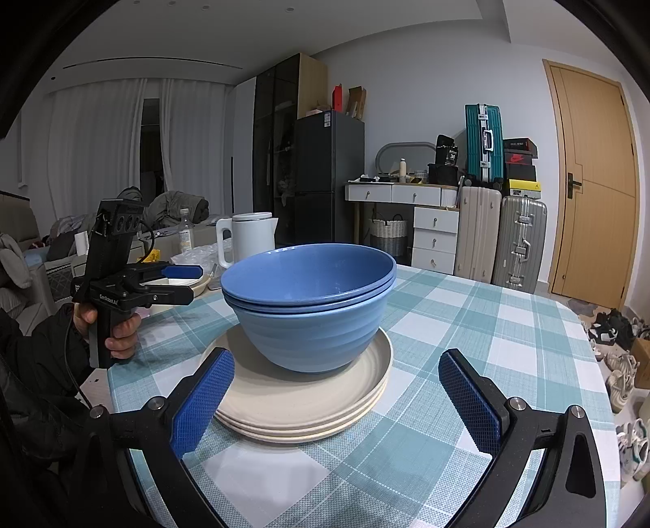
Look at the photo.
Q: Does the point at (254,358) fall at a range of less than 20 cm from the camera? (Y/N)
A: N.
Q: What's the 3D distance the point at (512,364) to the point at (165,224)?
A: ~227.4 cm
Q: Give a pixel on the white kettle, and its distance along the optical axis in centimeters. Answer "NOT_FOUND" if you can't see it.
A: (246,238), 78.8 cm
